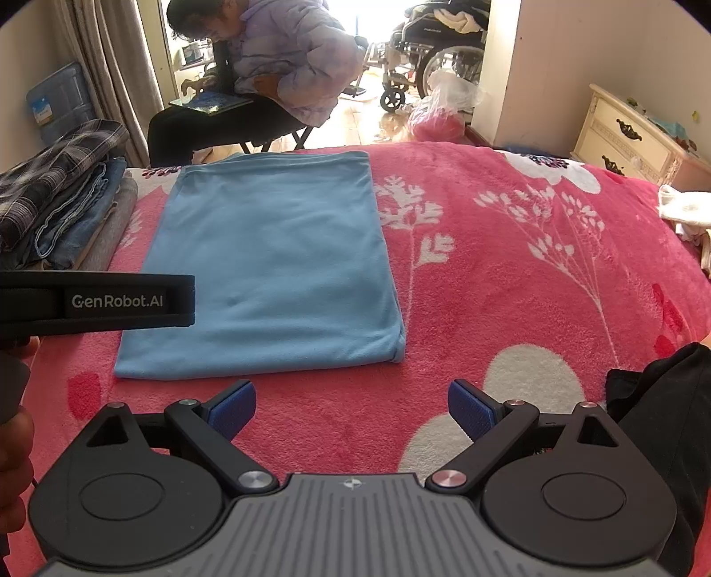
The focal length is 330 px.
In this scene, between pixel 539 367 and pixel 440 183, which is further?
pixel 440 183

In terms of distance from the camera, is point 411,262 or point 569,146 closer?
point 411,262

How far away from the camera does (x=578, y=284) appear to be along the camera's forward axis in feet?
0.929

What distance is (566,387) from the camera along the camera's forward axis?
223mm

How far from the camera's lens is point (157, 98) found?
97.1cm

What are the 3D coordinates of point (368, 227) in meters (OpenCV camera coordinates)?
(0.015, -0.070, 0.297)

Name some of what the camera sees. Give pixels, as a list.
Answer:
- black cloth (657,421)

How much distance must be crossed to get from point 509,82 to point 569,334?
1.363 metres

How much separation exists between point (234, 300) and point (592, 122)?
5.074 feet

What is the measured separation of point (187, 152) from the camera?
2.481 feet

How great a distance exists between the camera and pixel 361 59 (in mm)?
636

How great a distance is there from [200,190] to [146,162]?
108.9 cm

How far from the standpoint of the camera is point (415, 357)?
0.242m

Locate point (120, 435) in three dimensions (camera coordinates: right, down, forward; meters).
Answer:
(-0.061, 0.035, 0.066)

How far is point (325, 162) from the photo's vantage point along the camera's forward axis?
359mm

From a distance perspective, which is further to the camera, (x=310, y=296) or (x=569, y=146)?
(x=569, y=146)

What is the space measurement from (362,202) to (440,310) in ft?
0.444

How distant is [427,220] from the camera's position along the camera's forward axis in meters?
0.325
